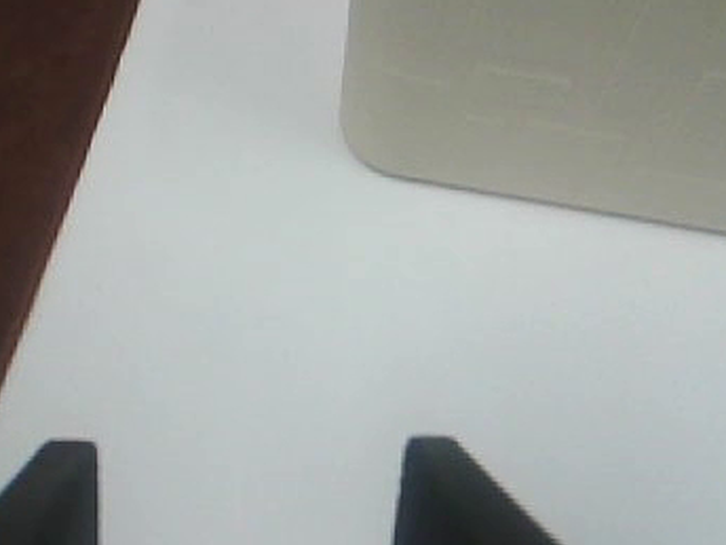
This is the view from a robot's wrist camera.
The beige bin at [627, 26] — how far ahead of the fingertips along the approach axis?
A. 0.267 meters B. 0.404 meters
A
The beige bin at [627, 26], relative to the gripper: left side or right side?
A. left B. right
B
